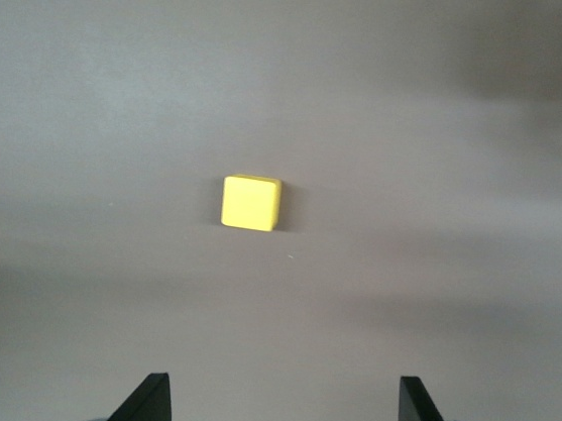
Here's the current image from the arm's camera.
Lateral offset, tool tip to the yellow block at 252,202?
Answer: About 48 mm to the left.
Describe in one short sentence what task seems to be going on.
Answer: The gripper seems to be approaching a small block to pick it up.
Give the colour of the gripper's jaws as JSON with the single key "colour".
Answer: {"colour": "black"}
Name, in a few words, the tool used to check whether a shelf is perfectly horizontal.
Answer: A spirit level
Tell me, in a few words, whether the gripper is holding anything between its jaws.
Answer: No, it's empty.
